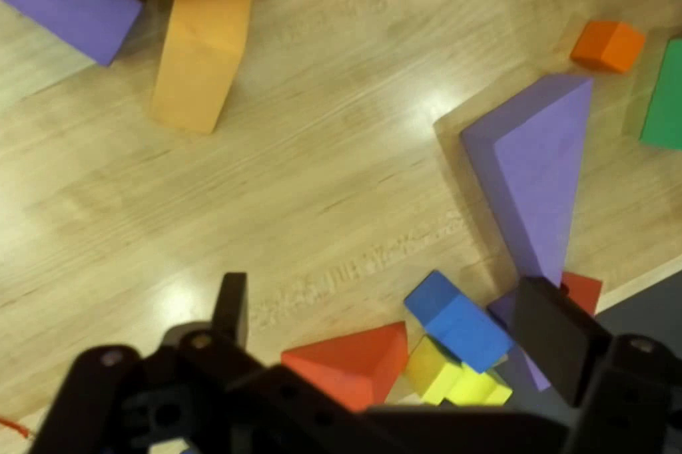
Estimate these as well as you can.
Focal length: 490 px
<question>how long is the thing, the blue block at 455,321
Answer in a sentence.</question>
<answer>I make the blue block at 455,321 about 3.1 inches.</answer>
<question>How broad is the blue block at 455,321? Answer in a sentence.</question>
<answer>That'd be about 1.4 inches.</answer>
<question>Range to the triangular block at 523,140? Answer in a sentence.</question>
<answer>Its depth is about 11.8 inches.</answer>
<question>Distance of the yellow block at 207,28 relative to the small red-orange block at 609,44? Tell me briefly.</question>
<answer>Just about 9.8 inches.</answer>
